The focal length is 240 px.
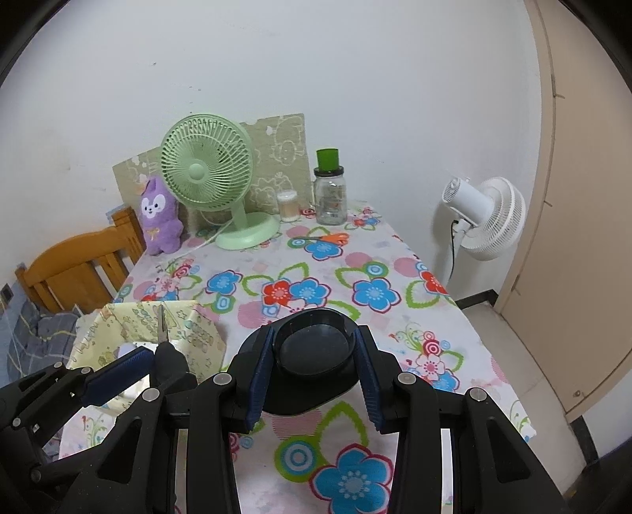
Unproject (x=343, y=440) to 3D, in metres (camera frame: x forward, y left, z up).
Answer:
(0.215, -0.031, -0.183)

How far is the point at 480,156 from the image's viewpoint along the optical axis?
67.7 cm

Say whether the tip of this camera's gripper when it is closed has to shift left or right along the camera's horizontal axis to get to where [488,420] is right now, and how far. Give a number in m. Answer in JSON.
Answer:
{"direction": "right", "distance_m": 0.053}

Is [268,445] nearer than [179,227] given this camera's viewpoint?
Yes

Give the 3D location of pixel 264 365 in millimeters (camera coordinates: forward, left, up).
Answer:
(91, 20, -38)

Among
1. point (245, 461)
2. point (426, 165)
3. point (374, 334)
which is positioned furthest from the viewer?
point (426, 165)

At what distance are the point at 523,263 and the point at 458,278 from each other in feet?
1.302

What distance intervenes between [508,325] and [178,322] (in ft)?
5.113

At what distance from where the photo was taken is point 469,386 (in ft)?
0.772

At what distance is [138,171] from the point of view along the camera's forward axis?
53.6 centimetres

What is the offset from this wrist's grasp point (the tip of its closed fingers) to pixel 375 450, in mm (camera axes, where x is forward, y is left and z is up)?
(71, -64, -153)

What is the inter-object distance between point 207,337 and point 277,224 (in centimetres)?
39.8

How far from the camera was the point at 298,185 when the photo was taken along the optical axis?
0.671 meters

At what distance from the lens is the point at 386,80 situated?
51.1 centimetres

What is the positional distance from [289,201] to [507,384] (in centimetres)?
60.8

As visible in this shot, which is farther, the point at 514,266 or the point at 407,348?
the point at 514,266

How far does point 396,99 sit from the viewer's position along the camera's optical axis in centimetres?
54.8

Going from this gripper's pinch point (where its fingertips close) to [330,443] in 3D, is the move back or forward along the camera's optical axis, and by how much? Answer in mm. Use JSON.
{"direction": "forward", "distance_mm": 84}

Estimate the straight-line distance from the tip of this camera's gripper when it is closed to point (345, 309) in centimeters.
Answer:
25.1

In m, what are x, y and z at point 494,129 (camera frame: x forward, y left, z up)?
(0.611, -0.685, 0.535)

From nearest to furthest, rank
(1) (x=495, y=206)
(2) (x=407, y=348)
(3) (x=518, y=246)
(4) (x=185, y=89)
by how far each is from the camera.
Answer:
(2) (x=407, y=348)
(4) (x=185, y=89)
(1) (x=495, y=206)
(3) (x=518, y=246)

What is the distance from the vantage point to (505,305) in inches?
42.52

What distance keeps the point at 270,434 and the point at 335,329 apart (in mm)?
196

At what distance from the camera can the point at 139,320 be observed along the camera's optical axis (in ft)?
0.947

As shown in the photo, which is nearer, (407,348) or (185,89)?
(407,348)

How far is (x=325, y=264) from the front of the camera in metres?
0.473

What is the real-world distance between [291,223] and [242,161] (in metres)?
0.250
